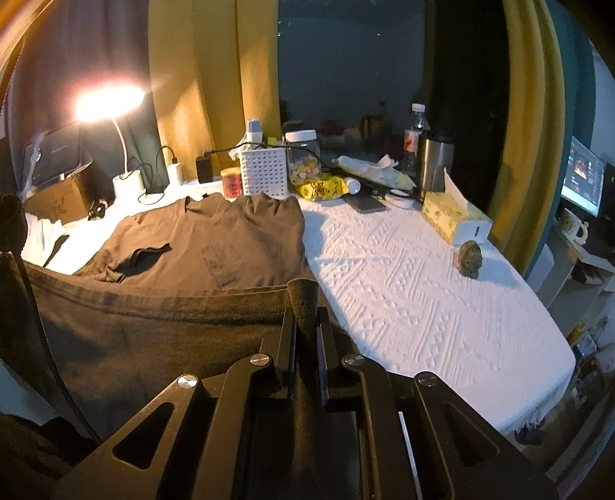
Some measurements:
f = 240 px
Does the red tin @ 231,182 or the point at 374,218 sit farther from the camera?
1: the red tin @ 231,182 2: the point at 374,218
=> 1
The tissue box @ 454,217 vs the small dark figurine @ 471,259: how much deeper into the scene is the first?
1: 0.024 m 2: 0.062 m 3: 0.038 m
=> 2
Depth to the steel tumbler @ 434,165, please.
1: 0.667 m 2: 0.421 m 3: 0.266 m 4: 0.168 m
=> 2
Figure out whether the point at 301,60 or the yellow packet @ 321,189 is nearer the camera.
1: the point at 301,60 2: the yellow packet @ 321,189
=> 2
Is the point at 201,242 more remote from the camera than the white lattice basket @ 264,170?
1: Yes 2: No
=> 2
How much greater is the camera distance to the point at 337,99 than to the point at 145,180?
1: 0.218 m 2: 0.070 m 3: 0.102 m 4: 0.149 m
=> 3
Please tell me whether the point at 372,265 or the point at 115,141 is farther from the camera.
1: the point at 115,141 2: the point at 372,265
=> 1
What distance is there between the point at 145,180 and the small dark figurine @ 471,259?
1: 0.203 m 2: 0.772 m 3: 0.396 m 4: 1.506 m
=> 2
